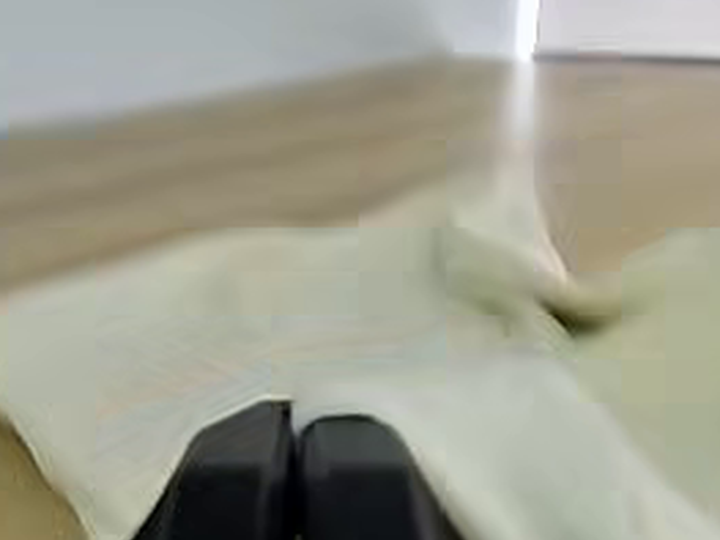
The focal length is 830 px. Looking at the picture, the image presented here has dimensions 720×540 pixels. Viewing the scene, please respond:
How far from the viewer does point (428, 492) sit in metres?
0.075

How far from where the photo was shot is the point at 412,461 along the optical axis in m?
0.078

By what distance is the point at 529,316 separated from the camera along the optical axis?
319 millimetres

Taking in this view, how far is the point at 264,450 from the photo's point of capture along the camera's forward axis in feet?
0.261

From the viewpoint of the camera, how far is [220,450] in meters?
0.080

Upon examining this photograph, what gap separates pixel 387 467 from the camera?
7.6 centimetres

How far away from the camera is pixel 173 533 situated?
68 millimetres

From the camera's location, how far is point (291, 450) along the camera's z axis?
85 millimetres
